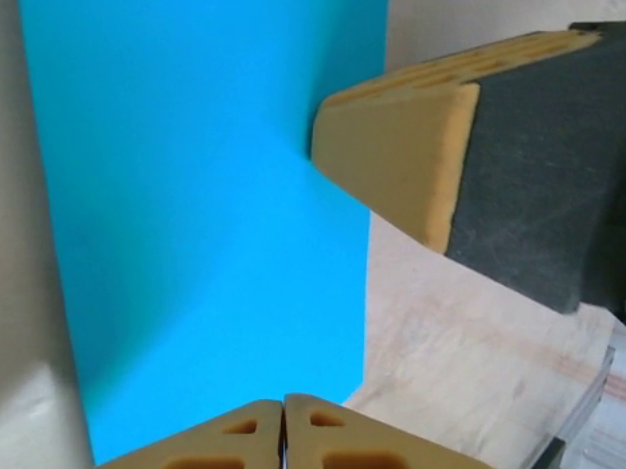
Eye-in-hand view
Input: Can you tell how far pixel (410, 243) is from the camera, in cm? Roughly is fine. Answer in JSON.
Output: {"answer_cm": 19}
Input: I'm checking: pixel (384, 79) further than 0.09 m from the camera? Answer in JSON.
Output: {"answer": true}
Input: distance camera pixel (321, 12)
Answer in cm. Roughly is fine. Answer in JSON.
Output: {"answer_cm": 12}
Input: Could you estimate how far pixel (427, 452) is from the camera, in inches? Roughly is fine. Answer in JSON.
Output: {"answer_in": 3}
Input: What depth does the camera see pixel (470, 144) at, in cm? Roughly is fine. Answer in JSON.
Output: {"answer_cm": 10}
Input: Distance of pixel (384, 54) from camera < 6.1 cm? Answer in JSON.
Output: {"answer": false}
